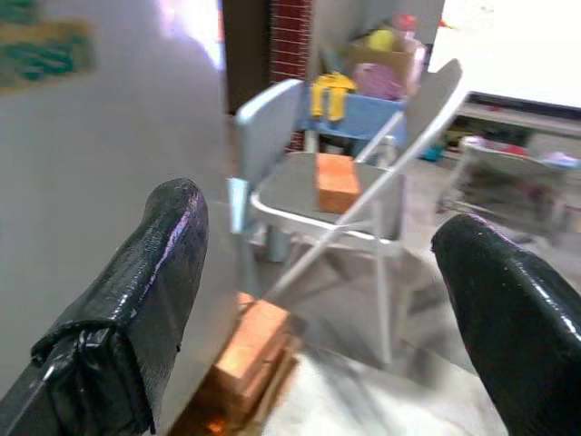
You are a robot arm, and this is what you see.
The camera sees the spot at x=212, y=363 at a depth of 73.3 centimeters.
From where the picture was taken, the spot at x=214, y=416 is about 81.0 centimeters away.
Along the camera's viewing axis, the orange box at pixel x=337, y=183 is 85.7 centimeters out.
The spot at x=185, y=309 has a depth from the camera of 7.8 centimeters.
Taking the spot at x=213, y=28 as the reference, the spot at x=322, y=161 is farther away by 43.1 centimeters.
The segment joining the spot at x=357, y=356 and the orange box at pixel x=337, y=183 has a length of 46.4 centimeters.
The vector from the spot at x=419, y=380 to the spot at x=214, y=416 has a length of 50.5 centimeters.
